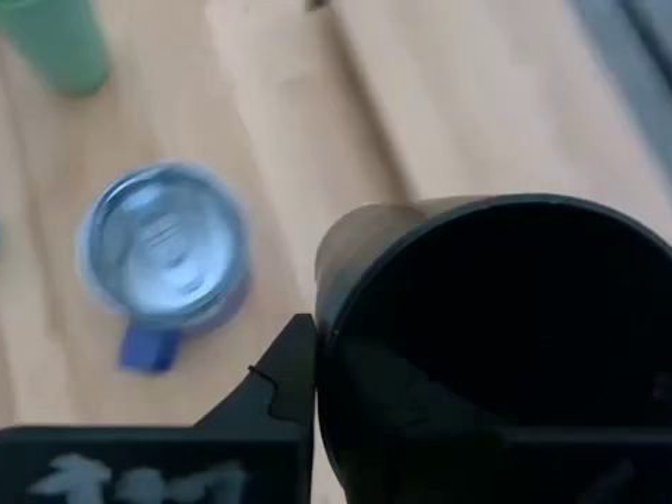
If a vertical line through the gripper splits the frame and I delete the piece holding the green cup near 49,27, is it the right or left piece that gets deleted?
=> Left
If the green cup near 49,27 were removed, would the number of items to the right of the gripper, from the camera's view, go down?
=> No
